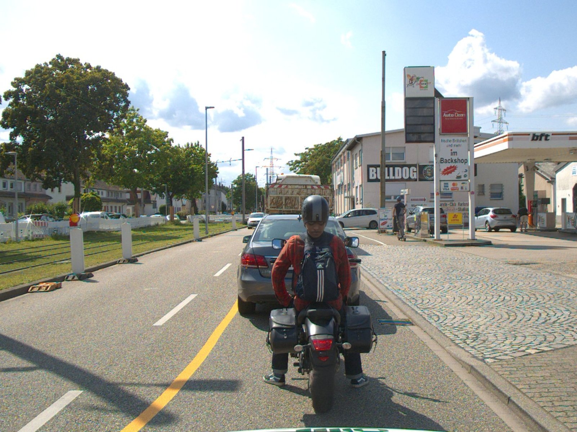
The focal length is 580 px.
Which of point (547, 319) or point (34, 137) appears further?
point (34, 137)

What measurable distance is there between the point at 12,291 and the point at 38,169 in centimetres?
3392

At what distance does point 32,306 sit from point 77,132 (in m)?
30.4

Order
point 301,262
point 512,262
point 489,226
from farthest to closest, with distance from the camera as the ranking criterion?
point 489,226, point 512,262, point 301,262

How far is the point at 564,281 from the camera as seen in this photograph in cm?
1123

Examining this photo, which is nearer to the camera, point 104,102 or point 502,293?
point 502,293

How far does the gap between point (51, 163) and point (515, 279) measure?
34.6 metres

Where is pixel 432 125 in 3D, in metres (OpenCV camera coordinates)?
(6.35, -3.78, 25.37)

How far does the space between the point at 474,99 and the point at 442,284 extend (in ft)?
52.5

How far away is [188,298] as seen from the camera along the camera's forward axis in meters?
10.4

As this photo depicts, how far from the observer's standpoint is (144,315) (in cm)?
884

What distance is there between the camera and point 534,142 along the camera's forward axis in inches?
1107

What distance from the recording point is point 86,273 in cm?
1470

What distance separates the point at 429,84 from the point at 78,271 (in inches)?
669

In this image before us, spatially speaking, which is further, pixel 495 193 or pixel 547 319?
pixel 495 193

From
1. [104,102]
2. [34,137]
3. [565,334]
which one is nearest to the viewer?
[565,334]

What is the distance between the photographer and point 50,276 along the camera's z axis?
46.2 feet

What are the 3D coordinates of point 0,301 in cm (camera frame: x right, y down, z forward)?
(-536, 151, 1109)

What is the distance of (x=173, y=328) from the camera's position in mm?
7826

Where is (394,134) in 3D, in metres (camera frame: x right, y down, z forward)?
(9.05, -6.65, 49.41)

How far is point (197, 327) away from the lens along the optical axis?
794 centimetres

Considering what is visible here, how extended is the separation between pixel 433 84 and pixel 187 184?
52.8 m

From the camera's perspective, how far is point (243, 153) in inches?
2758
